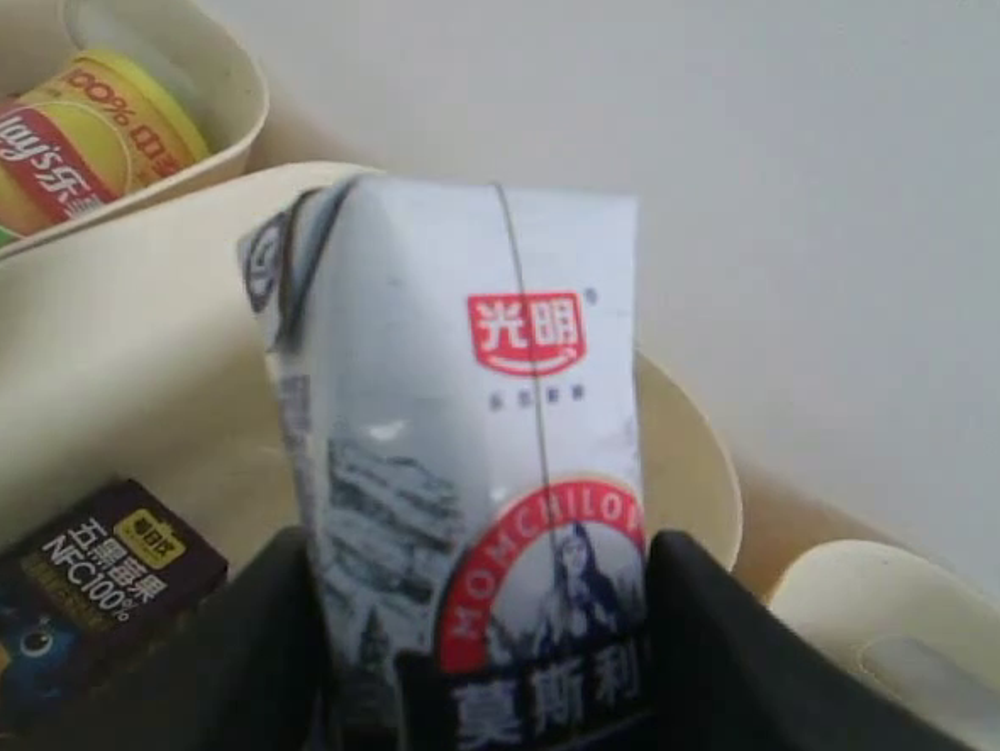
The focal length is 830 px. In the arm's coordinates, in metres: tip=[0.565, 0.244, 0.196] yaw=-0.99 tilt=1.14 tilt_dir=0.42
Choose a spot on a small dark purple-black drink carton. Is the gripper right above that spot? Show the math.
Small dark purple-black drink carton: pixel (72, 599)
Going straight down, the gripper lands at: (489, 587)
Error right in the picture ~ -0.076 m
Error up in the picture ~ 0.065 m
Picture right, in the arm's axes = (cos(yaw), sin(yaw)) = (cos(-0.99), sin(-0.99)) = (0.549, -0.836)
Picture up, in the arm's axes = (-sin(yaw), cos(yaw)) = (0.836, 0.549)
Move = error right * picture right + error up * picture up = -0.076 * (0.549, -0.836) + 0.065 * (0.836, 0.549) = (0.013, 0.099) m
Goal = tip + move = (0.565, 0.244) + (0.013, 0.099) = (0.578, 0.343) m
Distance to move = sqrt(0.013**2 + 0.099**2) = 0.100 m
Lined up (within 0.02 m)? 0.100 >= 0.02, so no
